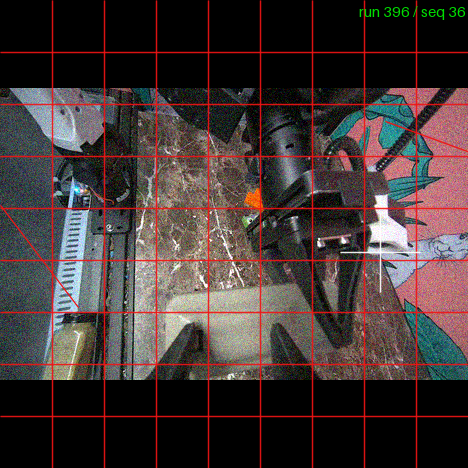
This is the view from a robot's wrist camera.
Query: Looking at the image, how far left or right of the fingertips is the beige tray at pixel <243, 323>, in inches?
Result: 0.3 inches right.
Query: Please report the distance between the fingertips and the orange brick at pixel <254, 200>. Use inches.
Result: Approximately 15.7 inches.
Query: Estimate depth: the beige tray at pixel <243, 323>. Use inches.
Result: Approximately 4.0 inches.
